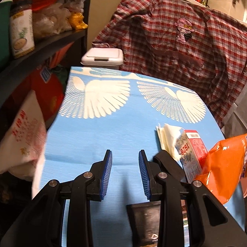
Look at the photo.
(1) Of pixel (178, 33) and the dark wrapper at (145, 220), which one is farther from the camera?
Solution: Pixel (178, 33).
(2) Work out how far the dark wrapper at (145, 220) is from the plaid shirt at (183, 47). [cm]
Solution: Around 71.1 centimetres.
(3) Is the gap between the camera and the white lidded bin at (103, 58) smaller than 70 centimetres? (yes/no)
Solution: Yes.
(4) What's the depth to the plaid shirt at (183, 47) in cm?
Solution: Around 47.0 centimetres.
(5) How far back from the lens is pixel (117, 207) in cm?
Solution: Around 14.8 centimetres.
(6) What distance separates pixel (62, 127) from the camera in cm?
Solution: Around 21.6 centimetres.
